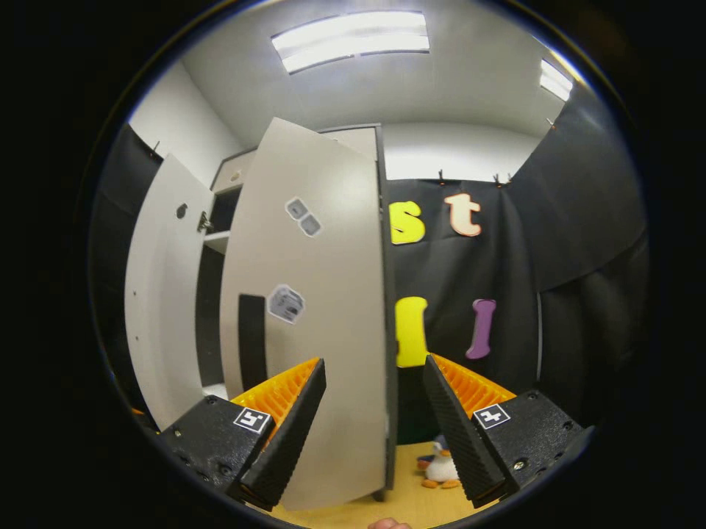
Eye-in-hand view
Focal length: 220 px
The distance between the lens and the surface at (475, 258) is 78 cm.
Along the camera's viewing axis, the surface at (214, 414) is 5 cm out.
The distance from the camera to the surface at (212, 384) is 45 cm.
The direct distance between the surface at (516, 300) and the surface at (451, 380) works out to 87 cm.
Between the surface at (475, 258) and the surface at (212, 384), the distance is 106 cm.
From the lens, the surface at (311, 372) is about 12 cm away.
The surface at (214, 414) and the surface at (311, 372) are 8 cm apart.
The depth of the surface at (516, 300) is 71 cm.
